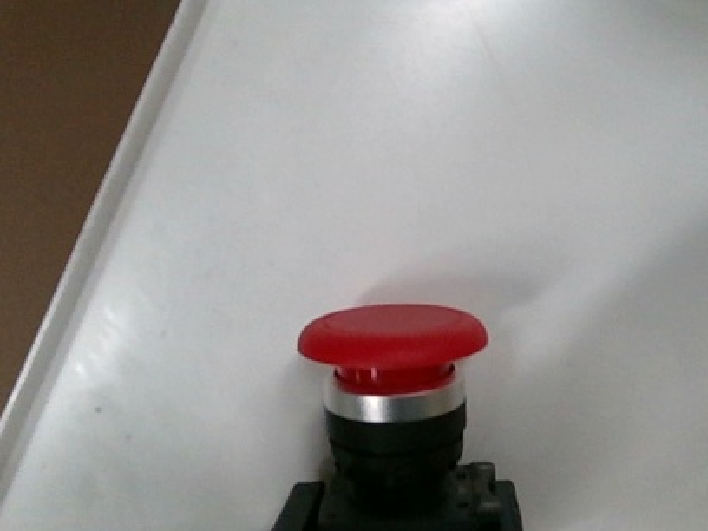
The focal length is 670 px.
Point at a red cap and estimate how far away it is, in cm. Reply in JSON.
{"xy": [386, 349], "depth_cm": 13.0}
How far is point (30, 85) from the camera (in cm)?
16.2
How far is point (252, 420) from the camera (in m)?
0.168
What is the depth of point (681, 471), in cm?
17.3
